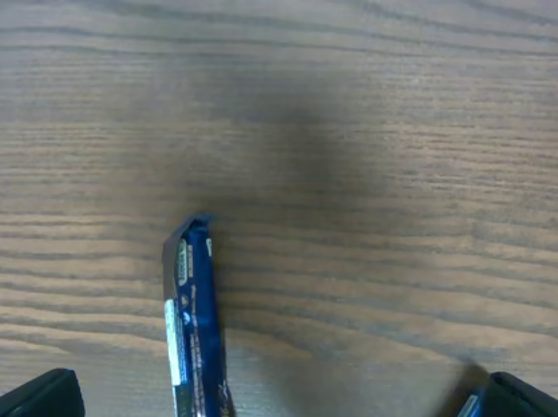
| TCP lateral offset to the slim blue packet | left 3.8 cm |
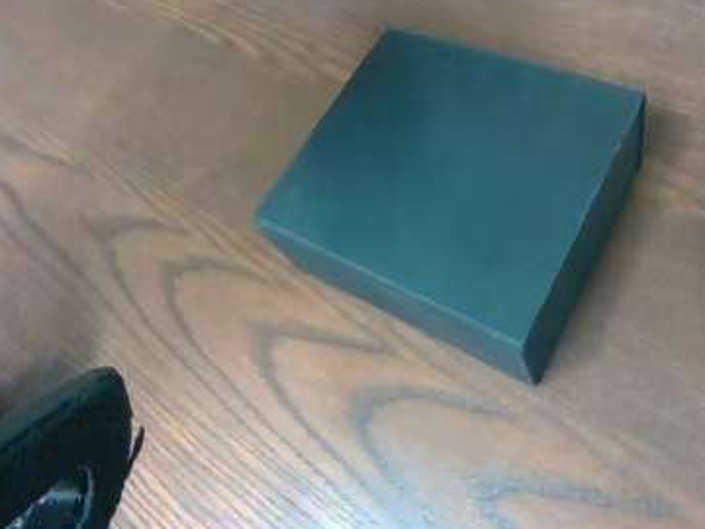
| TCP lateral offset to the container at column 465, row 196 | right 2.0 cm |
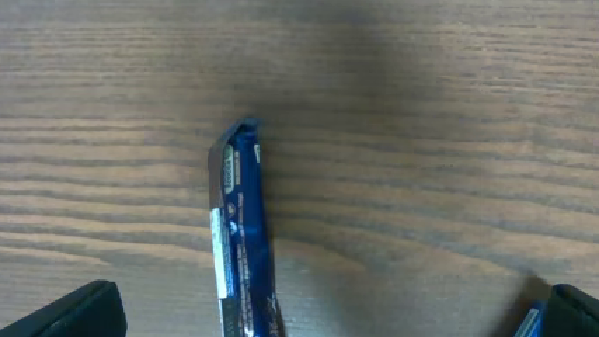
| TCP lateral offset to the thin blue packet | left 3.8 cm |
